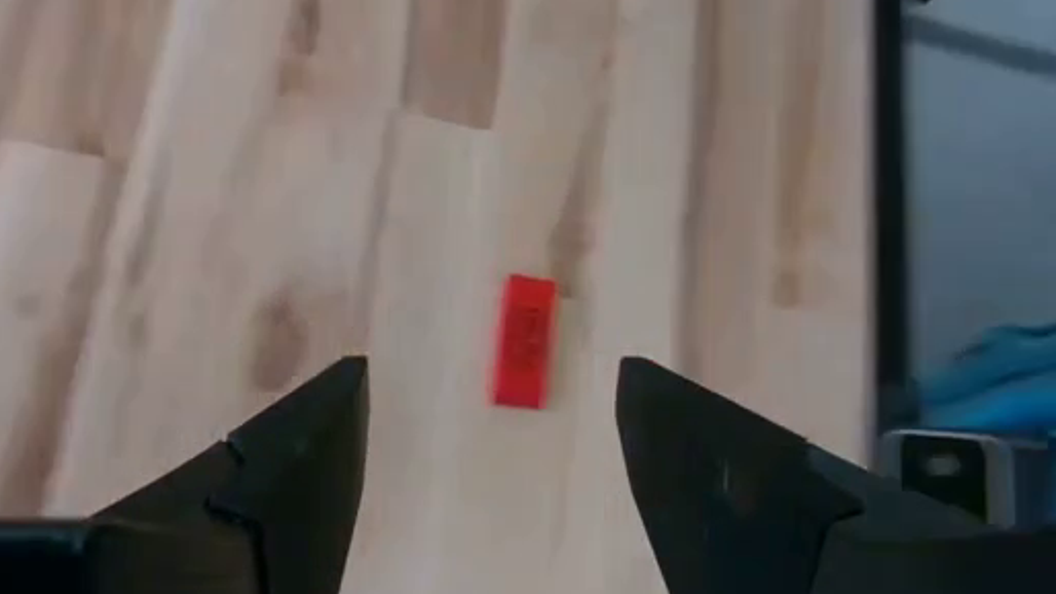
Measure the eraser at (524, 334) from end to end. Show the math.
Physical size ≈ 5.0 cm
Opposite edges: (517, 405), (531, 277)
Apparent size = √((531 − 517)² + (405 − 277)²) = 129 px
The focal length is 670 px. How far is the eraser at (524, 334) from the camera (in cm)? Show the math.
Distance from the camera = focal length × physical size / apparent size = 670 × 5.0 / 129 = 26.0 cm
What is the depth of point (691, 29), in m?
0.298
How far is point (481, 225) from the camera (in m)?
0.263
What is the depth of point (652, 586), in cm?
25.1
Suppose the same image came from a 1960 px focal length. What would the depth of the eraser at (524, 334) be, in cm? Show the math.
Distance from the camera = focal length × physical size / apparent size = 1960 × 5.0 / 129 = 76.0 cm
